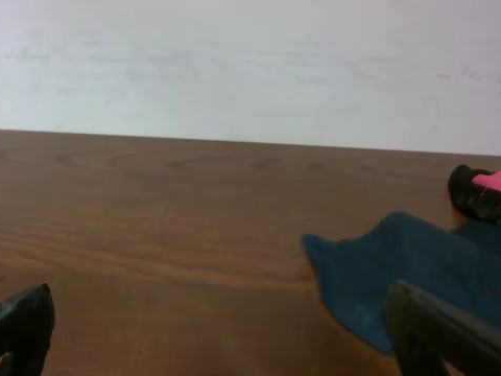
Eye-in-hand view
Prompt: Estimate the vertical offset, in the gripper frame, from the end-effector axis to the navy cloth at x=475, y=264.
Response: down: 11.5 cm

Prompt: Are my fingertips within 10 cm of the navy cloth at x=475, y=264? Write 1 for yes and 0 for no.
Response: 0

